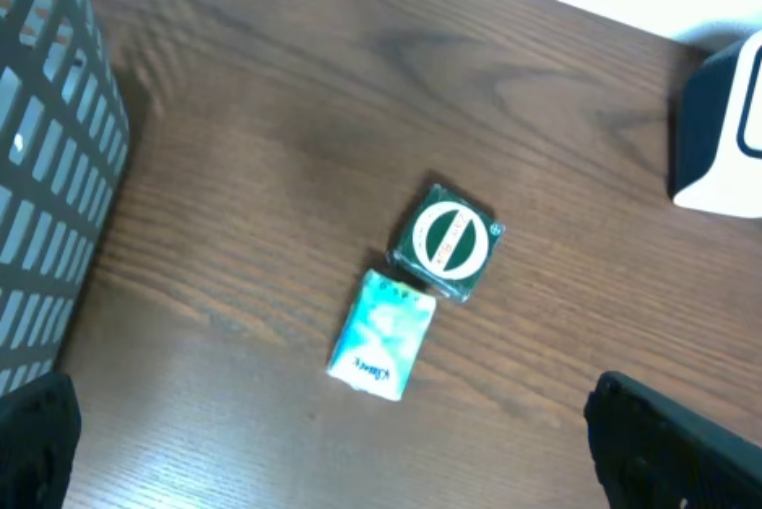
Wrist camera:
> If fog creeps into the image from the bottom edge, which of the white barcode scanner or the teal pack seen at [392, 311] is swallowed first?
The teal pack
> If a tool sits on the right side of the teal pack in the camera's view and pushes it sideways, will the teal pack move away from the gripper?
No
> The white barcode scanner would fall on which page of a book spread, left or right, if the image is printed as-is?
Right
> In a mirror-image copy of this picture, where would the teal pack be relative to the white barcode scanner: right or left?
Right
